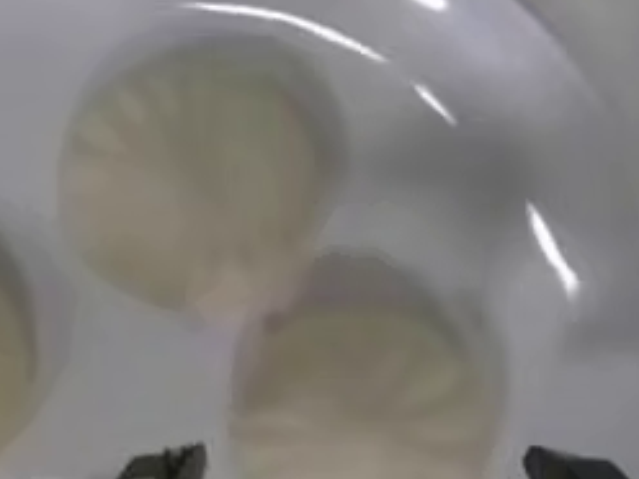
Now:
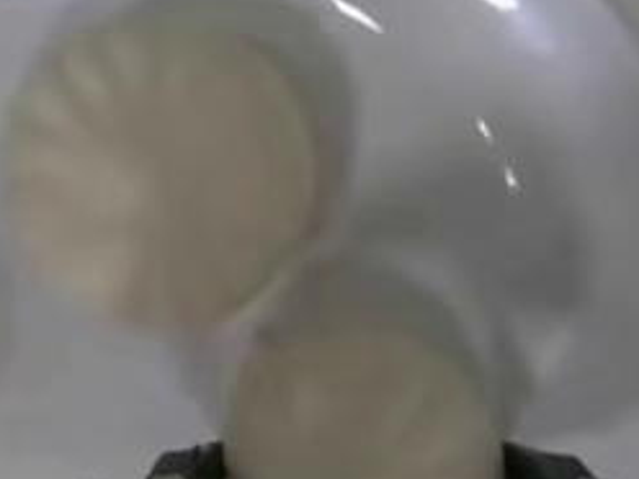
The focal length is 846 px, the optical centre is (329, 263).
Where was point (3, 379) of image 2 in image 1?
[70, 369]
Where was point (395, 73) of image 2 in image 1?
[379, 92]
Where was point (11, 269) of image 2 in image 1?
[73, 274]
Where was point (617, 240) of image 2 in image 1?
[571, 212]
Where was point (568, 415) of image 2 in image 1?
[546, 363]
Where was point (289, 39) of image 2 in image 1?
[292, 71]
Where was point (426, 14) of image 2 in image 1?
[401, 42]
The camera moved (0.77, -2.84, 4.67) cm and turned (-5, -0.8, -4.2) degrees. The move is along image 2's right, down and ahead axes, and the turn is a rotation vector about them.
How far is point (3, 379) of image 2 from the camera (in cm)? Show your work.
Match in image 1: (70, 369)
Lens distortion: small
Corrected for the turn = (70, 369) rotated by (5, 0.8, 4.2) degrees = (80, 276)
Parallax in y = 276 − 379 = -103 px
Pixels from centre = 276 − 263 = 13 px
Depth = (focal length × move down − pixels from centre × move ahead) / parallax = (846 × (-2.84) − 13 × 4.67) / (-103) = (-2402.64 − 60.71) / (-103) = -2463.35 / (-103) = 23.9 cm
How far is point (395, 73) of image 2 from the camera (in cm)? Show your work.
Match in image 1: (379, 92)
Lens distortion: small
Corrected for the turn = (379, 92) rotated by (5, 0.8, 4.2) degrees = (407, 18)
Parallax in y = 18 − 73 = -55 px
Pixels from centre = 18 − 263 = -245 px
Depth = (focal length × move down − pixels from centre × move ahead) / parallax = (846 × (-2.84) − (-245) × 4.67) / (-55) = (-2402.64 − (-1144.15)) / (-55) = -1258.49 / (-55) = 22.9 cm
